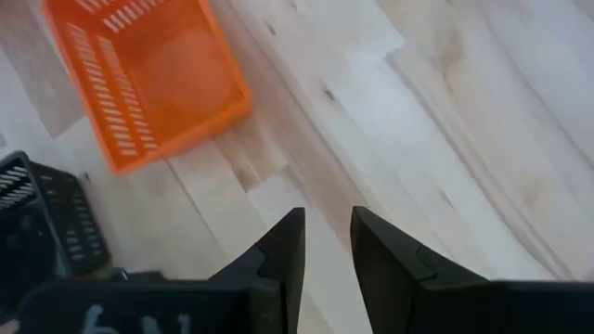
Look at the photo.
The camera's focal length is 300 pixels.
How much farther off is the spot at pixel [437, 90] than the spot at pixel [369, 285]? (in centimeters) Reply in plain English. The range offset of the spot at pixel [437, 90] beyond the spot at pixel [369, 285] is 14.8 cm.
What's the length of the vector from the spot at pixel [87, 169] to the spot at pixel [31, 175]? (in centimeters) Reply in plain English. A string stretched from the spot at pixel [87, 169] to the spot at pixel [31, 175] would measure 5.1 cm.
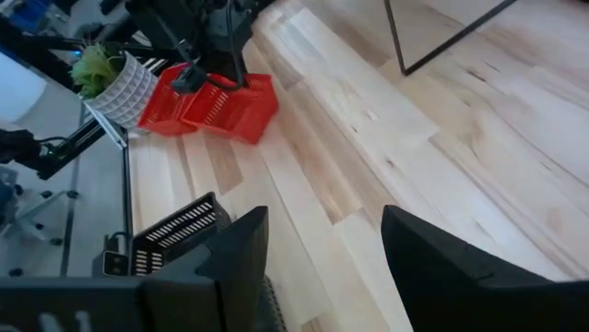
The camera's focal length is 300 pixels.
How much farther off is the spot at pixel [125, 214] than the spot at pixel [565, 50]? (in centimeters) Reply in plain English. The range offset of the spot at pixel [125, 214] beyond the spot at pixel [565, 50] is 22.6 cm.
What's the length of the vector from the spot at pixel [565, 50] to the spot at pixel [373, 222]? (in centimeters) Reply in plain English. A string stretched from the spot at pixel [565, 50] to the spot at pixel [373, 222] would measure 29.6 cm.
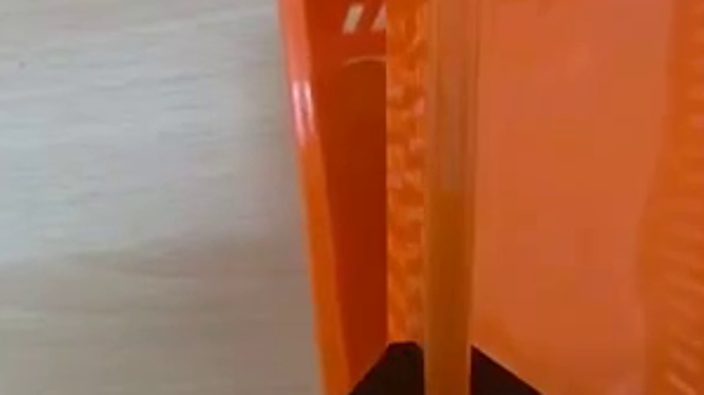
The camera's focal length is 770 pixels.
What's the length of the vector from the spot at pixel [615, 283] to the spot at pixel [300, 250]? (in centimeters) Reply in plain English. A string stretched from the spot at pixel [615, 283] to the spot at pixel [300, 250] would measure 8.0 cm.
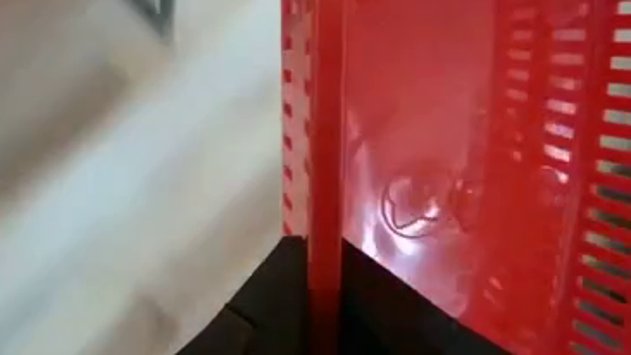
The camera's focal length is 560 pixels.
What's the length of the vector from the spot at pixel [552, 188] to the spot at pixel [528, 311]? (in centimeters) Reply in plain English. A string stretched from the spot at pixel [552, 188] to the spot at pixel [528, 311] would measure 5.1 cm.
